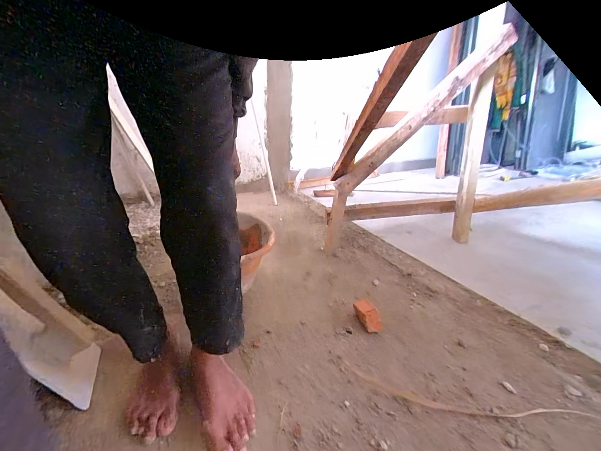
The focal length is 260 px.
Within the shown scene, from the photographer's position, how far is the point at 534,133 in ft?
7.089

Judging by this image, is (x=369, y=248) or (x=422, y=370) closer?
(x=422, y=370)

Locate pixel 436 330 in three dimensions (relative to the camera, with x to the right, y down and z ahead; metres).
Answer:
(0.395, 0.306, 0.758)

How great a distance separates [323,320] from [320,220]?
687 mm

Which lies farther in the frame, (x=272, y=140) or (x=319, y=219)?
(x=272, y=140)

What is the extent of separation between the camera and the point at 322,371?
0.613 meters

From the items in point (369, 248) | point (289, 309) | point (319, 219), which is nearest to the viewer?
point (289, 309)

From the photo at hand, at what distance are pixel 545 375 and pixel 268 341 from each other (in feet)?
2.223

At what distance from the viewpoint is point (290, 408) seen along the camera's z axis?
526 mm

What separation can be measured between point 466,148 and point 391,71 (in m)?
0.612

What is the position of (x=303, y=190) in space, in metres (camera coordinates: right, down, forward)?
(0.019, -0.226, 1.711)

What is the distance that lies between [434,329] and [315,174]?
1.252 meters

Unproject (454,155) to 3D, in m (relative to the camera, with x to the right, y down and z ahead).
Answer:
(1.178, -0.536, 1.995)

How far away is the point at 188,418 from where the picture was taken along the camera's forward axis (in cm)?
49.3

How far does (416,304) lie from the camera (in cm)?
83.9

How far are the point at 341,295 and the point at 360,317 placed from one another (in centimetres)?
12.1

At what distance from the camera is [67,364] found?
0.487 m

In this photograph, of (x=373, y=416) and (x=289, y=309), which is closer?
(x=373, y=416)

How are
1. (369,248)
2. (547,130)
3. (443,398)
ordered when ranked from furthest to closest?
(547,130) > (369,248) > (443,398)

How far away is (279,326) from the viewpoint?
734mm

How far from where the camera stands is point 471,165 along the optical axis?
3.179 feet

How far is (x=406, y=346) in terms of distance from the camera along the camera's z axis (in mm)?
700

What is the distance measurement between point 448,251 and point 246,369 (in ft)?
3.331
